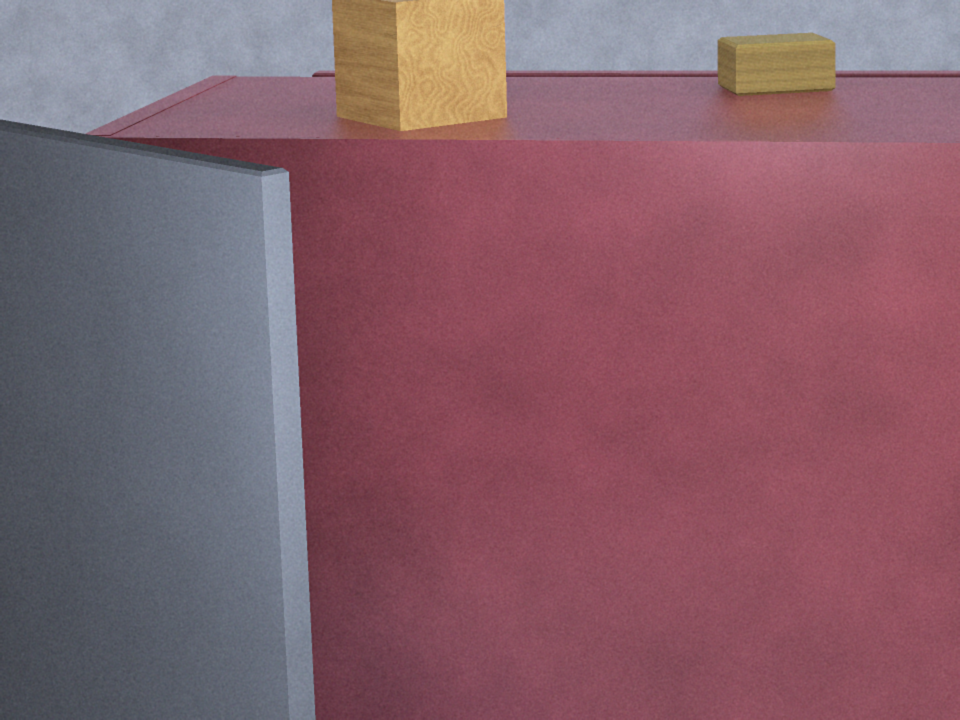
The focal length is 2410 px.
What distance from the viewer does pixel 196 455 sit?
0.589m

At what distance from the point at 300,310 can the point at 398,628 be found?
0.145 m

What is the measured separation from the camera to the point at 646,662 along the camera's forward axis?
1021 millimetres

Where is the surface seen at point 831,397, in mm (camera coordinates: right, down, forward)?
(142, 15, 976)

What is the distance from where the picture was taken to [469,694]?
1.042m

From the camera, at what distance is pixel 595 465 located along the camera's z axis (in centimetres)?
100.4

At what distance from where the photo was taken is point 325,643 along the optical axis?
1050mm

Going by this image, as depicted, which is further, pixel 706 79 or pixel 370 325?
pixel 706 79

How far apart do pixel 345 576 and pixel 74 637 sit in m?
0.395

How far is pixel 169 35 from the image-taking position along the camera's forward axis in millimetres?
3694

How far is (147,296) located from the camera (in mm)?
591

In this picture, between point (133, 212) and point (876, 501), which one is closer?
point (133, 212)

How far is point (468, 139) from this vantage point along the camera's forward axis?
98.0 centimetres

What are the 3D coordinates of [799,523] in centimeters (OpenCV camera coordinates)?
(13.2, 6.7, 99.2)

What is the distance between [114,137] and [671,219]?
0.778ft

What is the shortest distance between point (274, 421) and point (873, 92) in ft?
1.877

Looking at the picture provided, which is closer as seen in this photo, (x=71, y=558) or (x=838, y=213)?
(x=71, y=558)
